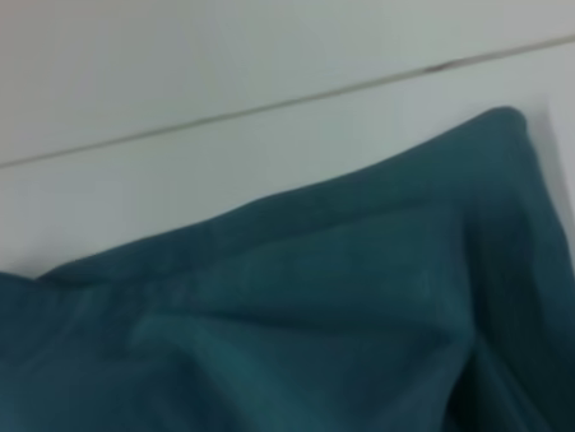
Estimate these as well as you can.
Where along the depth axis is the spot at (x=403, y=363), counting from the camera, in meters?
Approx. 0.248 m
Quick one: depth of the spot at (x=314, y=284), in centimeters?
Approx. 28.7 cm
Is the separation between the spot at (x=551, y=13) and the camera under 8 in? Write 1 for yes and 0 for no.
0
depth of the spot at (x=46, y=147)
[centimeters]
Approx. 39.9 cm
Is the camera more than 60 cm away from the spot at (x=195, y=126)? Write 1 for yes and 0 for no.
0
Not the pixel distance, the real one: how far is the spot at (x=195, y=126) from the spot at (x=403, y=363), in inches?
Approx. 6.4 in
